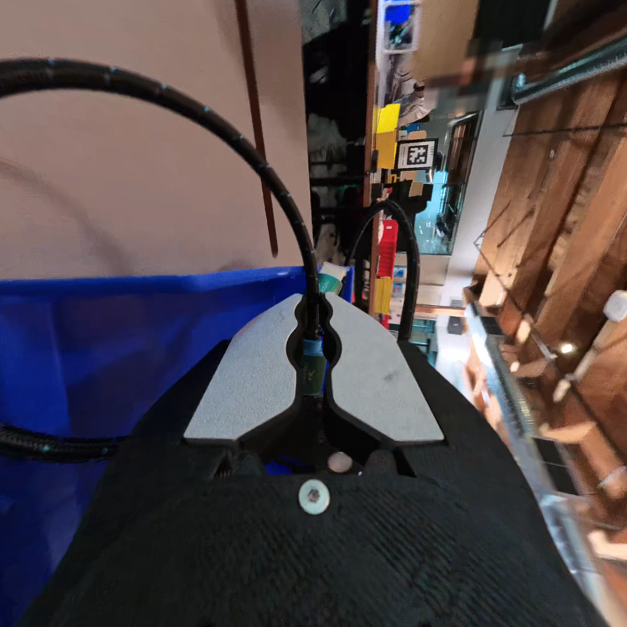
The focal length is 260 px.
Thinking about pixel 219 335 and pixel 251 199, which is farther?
pixel 251 199

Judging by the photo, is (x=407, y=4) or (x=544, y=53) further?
(x=544, y=53)

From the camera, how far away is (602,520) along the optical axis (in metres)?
2.945

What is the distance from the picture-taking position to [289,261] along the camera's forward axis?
393 mm

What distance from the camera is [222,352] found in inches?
3.54

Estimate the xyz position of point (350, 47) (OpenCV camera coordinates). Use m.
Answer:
(0.178, -1.269, 1.255)

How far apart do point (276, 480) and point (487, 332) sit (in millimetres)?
5694

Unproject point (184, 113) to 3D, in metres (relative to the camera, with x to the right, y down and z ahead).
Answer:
(-0.040, -0.062, 0.081)

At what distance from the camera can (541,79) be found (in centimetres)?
382.7

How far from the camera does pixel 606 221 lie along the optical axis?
3216 mm

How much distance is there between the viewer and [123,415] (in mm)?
158

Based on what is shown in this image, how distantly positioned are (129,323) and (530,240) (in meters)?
6.031

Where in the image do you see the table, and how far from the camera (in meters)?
(136, 169), 0.153 meters

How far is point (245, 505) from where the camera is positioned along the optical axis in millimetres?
49

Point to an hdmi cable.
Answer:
(237,136)

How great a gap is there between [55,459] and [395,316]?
8.001 feet

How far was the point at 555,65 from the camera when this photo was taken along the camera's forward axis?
3.948m

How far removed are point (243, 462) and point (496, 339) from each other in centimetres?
575.4

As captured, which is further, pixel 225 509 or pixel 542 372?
pixel 542 372

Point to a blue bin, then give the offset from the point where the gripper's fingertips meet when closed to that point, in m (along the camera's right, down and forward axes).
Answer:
(136, 339), offset (-0.109, 0.024, 0.017)

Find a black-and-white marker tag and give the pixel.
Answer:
[416, 154]
